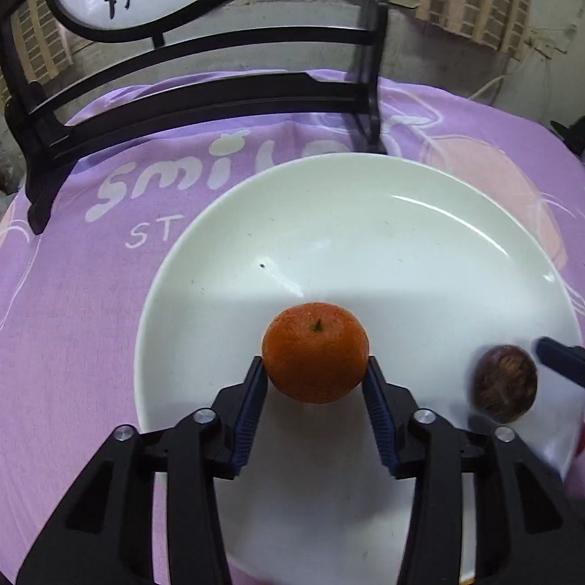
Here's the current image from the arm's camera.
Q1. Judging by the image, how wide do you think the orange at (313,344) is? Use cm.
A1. 4.2

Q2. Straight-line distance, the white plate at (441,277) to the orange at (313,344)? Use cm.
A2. 10.3

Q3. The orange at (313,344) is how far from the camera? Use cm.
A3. 10.0

